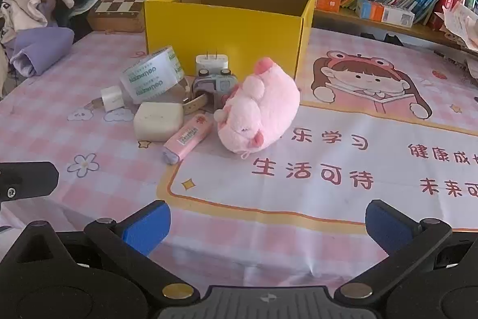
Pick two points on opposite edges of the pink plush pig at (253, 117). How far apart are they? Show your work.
Physical size ≈ 10.6 cm
Edge pixels: (227, 150), (288, 75)
Apparent size = √((288 - 227)² + (150 - 75)²) = 97 px
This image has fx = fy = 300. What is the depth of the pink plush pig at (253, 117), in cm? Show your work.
Depth = focal length × physical size / apparent size = 300 × 10.6 / 97 = 32.8 cm
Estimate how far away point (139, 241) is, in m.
0.098
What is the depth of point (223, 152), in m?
0.341
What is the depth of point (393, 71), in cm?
56.2
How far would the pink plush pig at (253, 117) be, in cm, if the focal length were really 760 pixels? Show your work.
Depth = focal length × physical size / apparent size = 760 × 10.6 / 97 = 83.1 cm
